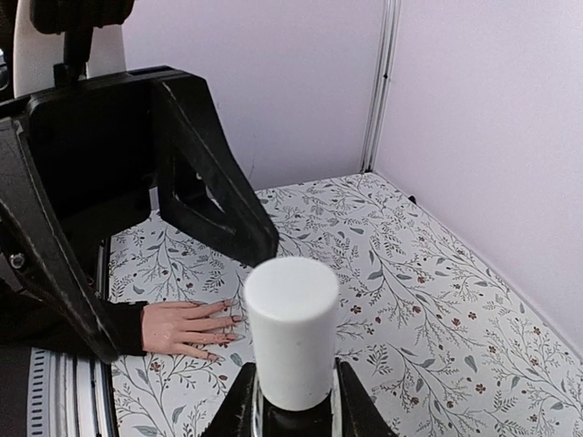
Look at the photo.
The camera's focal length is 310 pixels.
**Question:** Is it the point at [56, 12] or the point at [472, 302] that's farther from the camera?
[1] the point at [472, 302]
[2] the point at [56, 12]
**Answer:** [1] the point at [472, 302]

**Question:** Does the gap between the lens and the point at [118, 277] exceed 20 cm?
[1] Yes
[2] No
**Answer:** [1] Yes

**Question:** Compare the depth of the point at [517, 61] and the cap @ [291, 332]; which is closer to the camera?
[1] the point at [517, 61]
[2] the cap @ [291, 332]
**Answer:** [2] the cap @ [291, 332]

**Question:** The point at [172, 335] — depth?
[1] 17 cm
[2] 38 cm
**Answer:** [2] 38 cm

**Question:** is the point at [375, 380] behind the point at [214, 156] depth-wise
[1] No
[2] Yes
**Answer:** [2] Yes

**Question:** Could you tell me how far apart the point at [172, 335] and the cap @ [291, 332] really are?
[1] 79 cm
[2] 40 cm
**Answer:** [2] 40 cm

